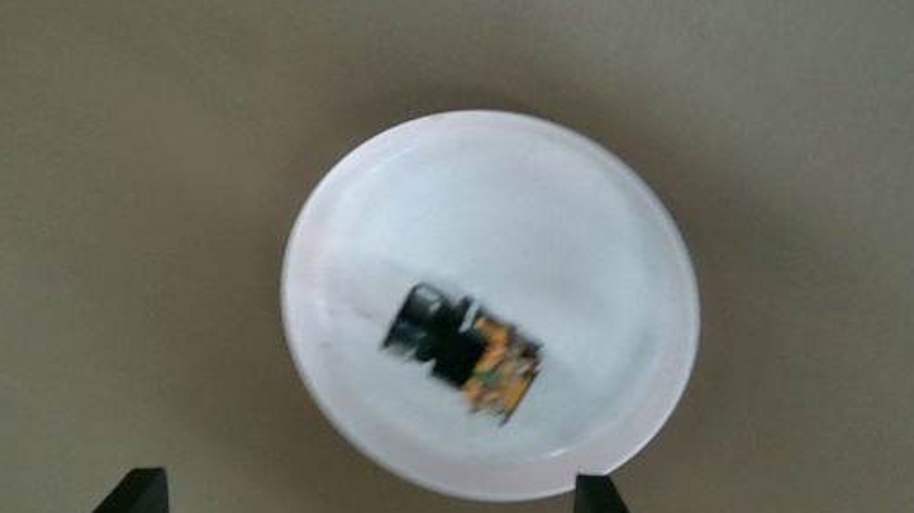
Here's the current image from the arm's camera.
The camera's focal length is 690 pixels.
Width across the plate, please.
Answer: 7.2 inches
